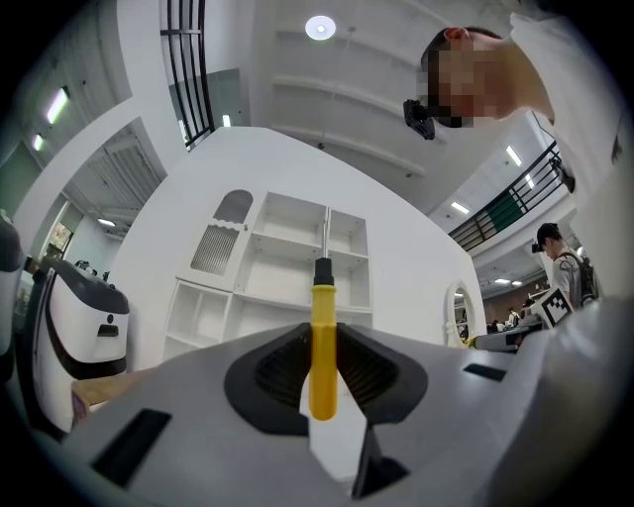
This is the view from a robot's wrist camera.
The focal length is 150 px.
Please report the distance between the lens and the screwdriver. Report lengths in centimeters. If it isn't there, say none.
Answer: 9.2
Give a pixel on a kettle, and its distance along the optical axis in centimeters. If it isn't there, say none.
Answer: none
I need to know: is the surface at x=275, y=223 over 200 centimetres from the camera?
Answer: no
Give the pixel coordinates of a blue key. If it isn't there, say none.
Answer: none
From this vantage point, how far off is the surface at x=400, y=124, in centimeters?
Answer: 316.8
